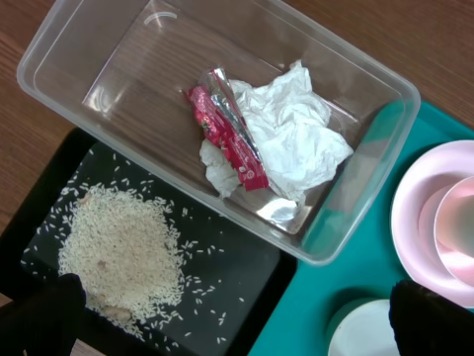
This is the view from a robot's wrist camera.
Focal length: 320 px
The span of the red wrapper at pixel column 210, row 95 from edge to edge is 39 mm.
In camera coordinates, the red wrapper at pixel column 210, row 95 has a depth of 322 mm.
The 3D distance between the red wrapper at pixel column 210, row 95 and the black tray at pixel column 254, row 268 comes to 195 mm.
